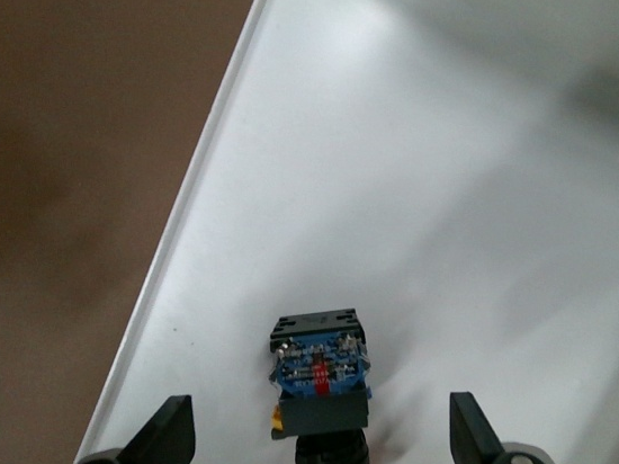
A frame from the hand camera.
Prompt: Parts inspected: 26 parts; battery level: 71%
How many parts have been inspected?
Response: A total of 26 parts have been inspected.

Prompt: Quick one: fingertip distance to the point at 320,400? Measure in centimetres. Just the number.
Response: 0.1

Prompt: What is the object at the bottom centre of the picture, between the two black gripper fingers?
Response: It is a small electronic device with a blue circuit board and black casing.

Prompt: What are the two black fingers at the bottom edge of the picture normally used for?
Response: They are normally used for grasping and holding objects.

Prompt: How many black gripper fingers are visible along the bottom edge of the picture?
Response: Two gripper fingers.

